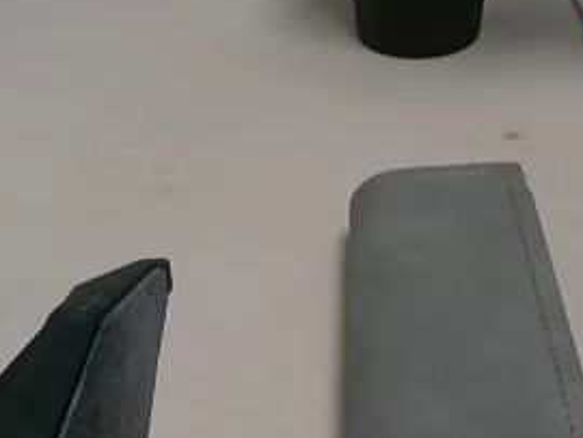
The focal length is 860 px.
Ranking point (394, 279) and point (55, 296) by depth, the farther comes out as point (55, 296).
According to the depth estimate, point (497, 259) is 22.3 cm from the camera.
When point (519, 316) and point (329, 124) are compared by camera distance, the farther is point (329, 124).
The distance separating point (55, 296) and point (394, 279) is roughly 11.3 cm.
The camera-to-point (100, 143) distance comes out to 34.4 cm.
